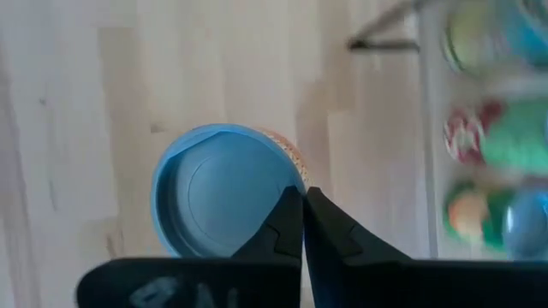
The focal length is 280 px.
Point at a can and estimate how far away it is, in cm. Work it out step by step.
Position in the image: (225, 188)
Endpoints: (159, 237), (273, 138)
Size in pixels = sqrt((273 - 159)^2 + (237 - 138)^2) = 151 px
Real size ≈ 6.2 cm
Depth = focal length * real size / size in pixels = 280 * 6.2 / 151 = 11.5 cm
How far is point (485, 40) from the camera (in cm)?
22.8
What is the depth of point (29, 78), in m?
0.313
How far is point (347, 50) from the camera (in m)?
0.400
